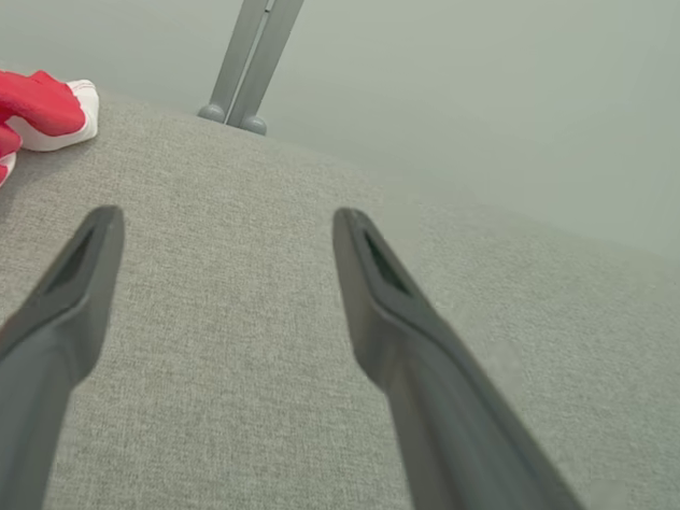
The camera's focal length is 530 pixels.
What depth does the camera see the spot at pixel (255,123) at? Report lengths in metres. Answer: roughly 0.778 m
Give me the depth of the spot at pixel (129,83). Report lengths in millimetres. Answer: roughly 690 mm
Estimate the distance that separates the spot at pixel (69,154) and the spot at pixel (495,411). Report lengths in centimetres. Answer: roughly 29.8 cm
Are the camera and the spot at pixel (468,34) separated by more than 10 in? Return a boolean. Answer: true
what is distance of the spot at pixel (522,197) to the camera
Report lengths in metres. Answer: roughly 1.001 m
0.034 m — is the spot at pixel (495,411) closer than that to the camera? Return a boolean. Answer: false
